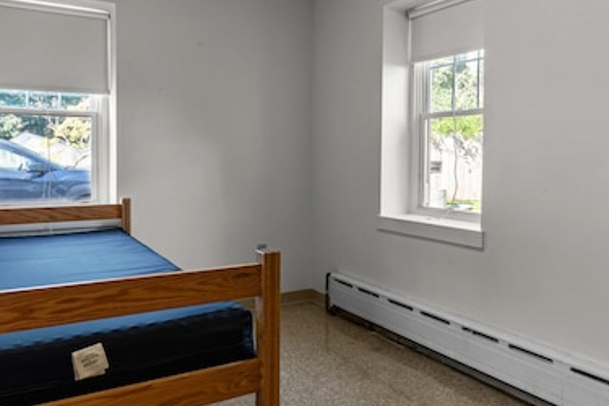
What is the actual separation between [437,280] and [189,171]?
1.87 m

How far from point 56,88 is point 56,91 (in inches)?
0.9

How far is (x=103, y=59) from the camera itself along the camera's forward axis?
3.30m

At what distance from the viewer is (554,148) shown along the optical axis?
2.35 meters

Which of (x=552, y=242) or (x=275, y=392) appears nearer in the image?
(x=275, y=392)

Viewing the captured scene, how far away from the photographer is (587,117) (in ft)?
7.22

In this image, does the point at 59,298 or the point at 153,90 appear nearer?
the point at 59,298

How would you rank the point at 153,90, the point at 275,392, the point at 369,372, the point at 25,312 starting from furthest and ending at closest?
the point at 153,90, the point at 369,372, the point at 275,392, the point at 25,312

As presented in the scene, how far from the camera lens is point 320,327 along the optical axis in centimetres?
359

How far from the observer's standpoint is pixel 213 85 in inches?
144

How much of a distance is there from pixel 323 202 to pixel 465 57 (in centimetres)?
160

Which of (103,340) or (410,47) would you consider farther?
(410,47)

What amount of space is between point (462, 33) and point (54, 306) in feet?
8.55

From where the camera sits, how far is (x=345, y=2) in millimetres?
3630

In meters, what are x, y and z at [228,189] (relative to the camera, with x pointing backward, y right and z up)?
(-3.81, -0.58, 0.12)

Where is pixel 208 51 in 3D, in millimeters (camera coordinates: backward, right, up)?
(-3614, -717, 1140)

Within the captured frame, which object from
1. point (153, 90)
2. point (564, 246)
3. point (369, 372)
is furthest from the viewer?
point (153, 90)

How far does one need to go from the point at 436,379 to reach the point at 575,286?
90cm

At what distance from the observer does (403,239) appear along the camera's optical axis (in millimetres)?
3266

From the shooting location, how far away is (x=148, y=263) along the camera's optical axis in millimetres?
2349

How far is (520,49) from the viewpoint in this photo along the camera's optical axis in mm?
2446

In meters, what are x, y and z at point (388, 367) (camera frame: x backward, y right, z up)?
(-2.93, 0.47, -0.91)

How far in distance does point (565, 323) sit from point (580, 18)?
138 centimetres
